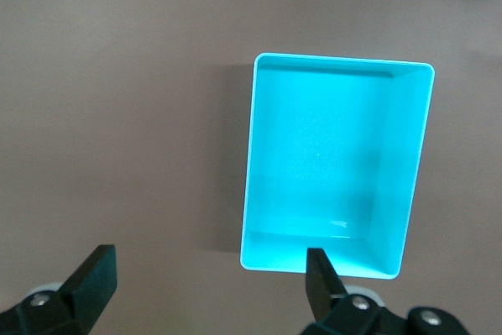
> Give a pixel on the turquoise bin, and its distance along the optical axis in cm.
(400, 167), 49.6 cm
